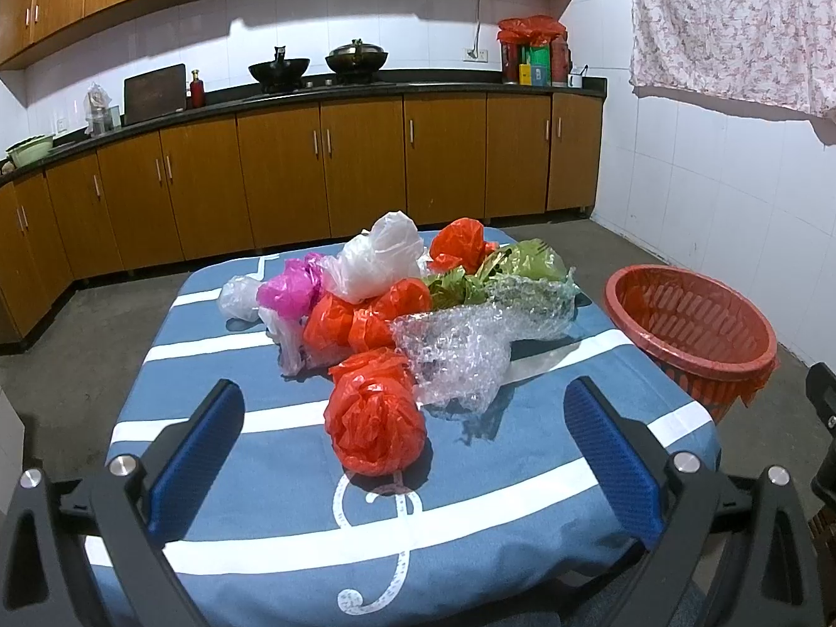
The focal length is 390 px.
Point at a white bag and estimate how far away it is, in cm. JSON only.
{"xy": [375, 259], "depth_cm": 25.8}
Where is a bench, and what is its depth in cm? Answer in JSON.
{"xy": [259, 495], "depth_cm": 23.6}
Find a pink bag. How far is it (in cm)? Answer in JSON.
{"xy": [290, 291], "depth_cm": 32.3}
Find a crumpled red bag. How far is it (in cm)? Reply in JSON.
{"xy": [378, 419], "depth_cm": 20.5}
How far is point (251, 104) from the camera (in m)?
1.473
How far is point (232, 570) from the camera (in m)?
0.177
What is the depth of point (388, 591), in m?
0.174
